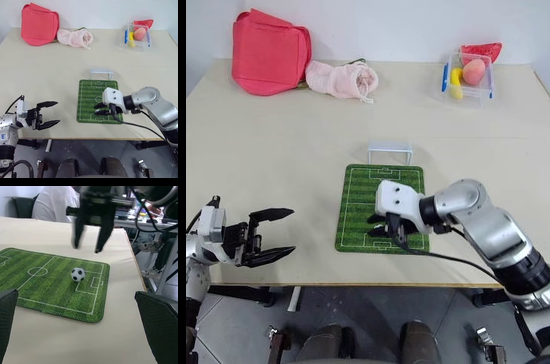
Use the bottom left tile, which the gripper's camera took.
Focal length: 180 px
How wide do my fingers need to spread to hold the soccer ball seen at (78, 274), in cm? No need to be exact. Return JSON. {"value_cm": 2}
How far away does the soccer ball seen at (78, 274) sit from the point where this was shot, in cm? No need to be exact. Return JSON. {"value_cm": 26}
